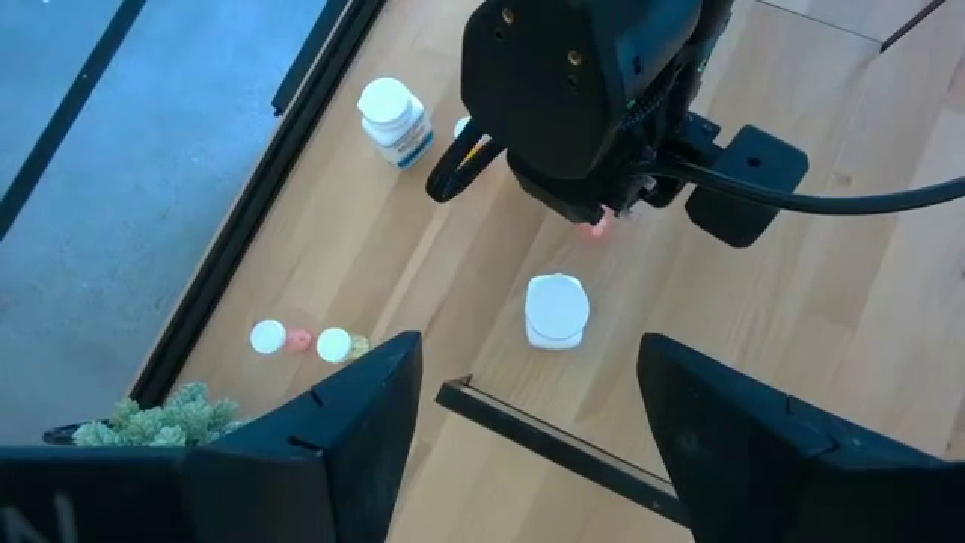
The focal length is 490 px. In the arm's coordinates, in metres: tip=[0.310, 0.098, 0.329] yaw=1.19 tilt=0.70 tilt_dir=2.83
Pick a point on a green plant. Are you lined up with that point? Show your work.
Green plant: at (159, 415)
Where the gripper would land if lowered straight down: (525, 413)
Offset right in the image ≈ -0.256 m
Offset up in the image ≈ 0.007 m
Image right, in the arm's axes = (cos(yaw), sin(yaw)) = (cos(1.19), sin(1.19)) = (0.372, 0.928)
Image up, in the arm's axes = (-sin(yaw), cos(yaw)) = (-0.928, 0.372)
Move = offset right × image right + offset up × image up = -0.256 × (0.372, 0.928) + 0.007 × (-0.928, 0.372) = (-0.102, -0.235) m
Goal = tip + move = (0.310, 0.098) + (-0.102, -0.235) = (0.208, -0.137) m
Length of the move = √((-0.102)² + (-0.235)²) = 0.256 m
Lined up (within 0.02 m)? 0.256 ≥ 0.02, so no
